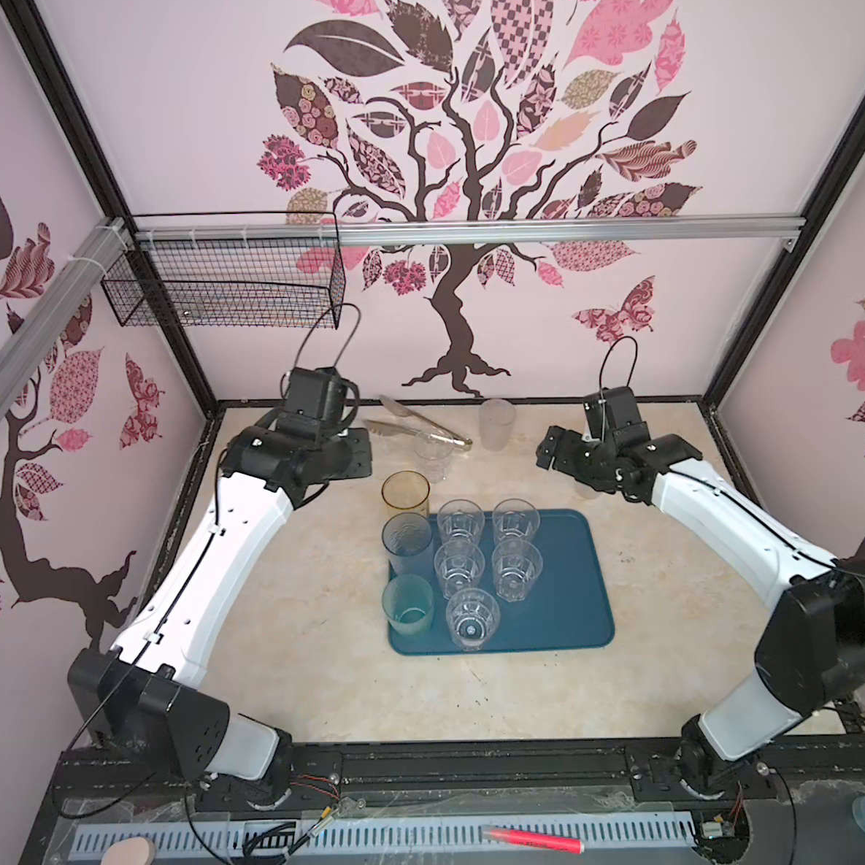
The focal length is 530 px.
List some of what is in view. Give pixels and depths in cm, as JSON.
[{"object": "amber yellow tall glass", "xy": [403, 490], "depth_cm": 91.7}, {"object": "clear tumbler glass", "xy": [513, 563], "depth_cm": 94.9}, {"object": "clear glass", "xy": [433, 455], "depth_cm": 112.4}, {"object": "clear glass back tall", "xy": [497, 416], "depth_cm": 111.2}, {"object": "grey blue plastic cup", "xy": [406, 536], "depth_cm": 92.0}, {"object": "green plastic cup", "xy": [407, 598], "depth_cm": 86.6}]
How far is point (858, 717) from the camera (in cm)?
84.8
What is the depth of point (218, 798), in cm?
74.0
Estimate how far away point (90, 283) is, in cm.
80.5
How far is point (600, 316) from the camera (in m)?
1.129
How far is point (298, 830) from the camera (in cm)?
72.2
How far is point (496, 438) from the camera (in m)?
1.141
